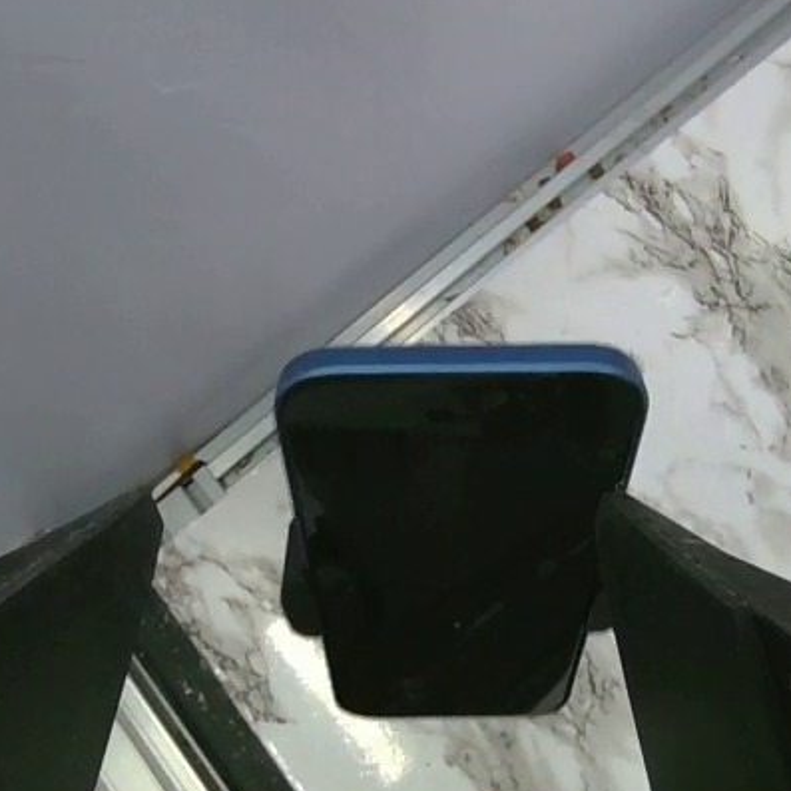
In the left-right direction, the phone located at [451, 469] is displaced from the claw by 1.4 cm to the right.
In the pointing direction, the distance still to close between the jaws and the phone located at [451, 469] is 0.8 cm.
